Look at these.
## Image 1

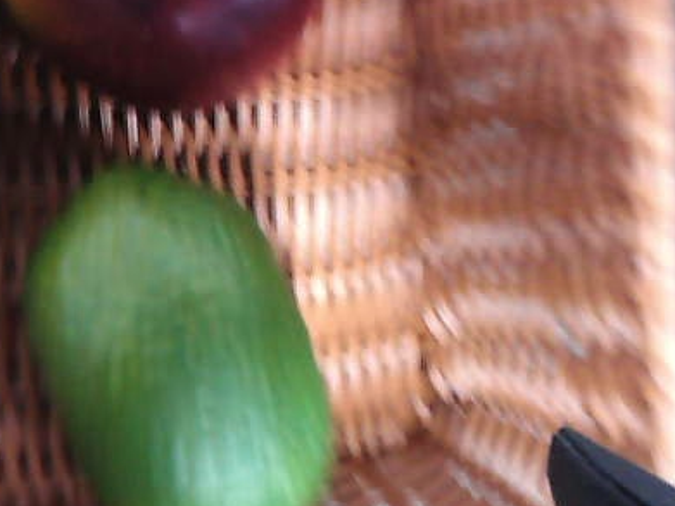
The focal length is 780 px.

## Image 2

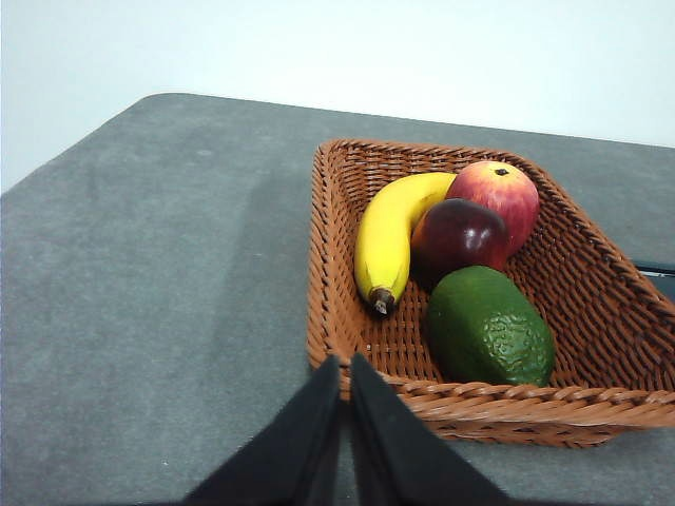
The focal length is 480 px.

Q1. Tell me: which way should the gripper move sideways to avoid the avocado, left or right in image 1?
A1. right

